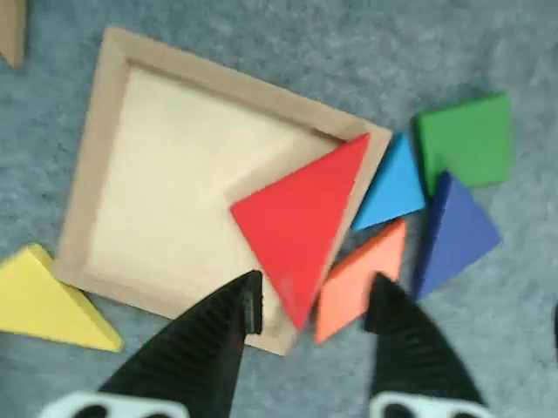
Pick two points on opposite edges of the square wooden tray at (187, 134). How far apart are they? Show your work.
Actual size ≈ 11.9 cm
Edge pixels: (161, 314), (250, 77)
Size in pixels = √((250 - 161)² + (314 - 77)²) = 253 px
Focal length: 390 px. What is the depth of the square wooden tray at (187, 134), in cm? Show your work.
Distance = focal length × actual size / size in pixels = 390 × 11.9 / 253 = 18.3 cm
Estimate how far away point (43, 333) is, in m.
0.195
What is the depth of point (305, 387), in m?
0.213
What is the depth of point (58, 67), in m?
0.165
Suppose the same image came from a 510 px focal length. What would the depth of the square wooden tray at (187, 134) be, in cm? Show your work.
Distance = focal length × actual size / size in pixels = 510 × 11.9 / 253 = 24.0 cm
